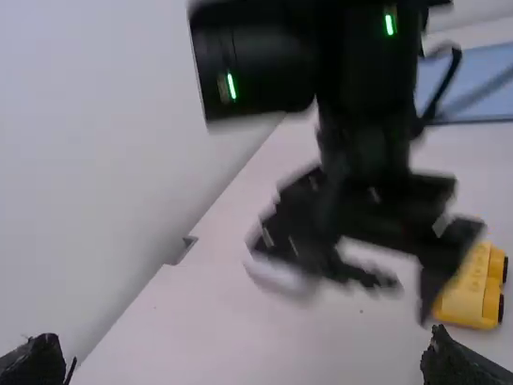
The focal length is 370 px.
From the hand's current position, the yellow car is to the right.
Moving straight along its axis, the tool tip reaches the level of the yellow car after 194 mm.
